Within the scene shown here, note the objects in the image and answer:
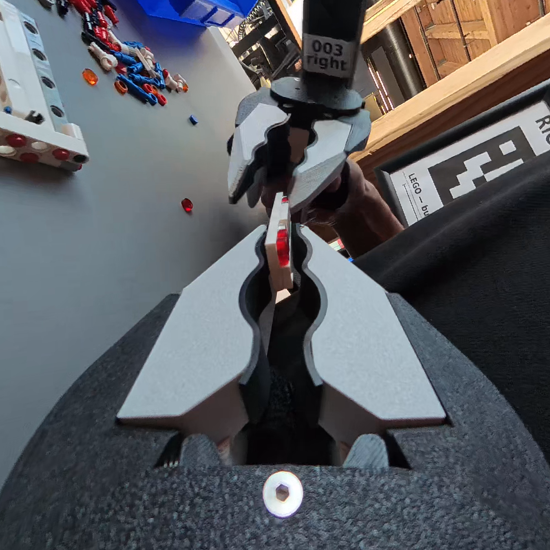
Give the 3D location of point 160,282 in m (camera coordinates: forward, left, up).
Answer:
(0.175, 0.059, -0.003)

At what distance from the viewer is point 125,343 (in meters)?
0.08

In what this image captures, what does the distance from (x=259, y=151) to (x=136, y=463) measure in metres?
0.18

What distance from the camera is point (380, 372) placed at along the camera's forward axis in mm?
73

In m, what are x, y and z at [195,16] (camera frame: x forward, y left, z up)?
(0.312, 0.076, 0.250)

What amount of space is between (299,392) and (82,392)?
0.15 meters

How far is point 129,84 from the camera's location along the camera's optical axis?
0.718ft

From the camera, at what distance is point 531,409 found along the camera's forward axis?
0.564 ft

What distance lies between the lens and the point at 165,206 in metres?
0.20

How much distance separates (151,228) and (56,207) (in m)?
0.05

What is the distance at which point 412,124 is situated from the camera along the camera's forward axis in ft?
2.20

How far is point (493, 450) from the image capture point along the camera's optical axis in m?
0.06

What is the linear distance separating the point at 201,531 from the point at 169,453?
0.055 ft

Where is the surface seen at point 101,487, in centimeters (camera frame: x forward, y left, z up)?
(5.6, 2.8, -3.5)

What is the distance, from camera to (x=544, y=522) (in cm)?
5.0

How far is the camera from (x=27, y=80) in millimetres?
145
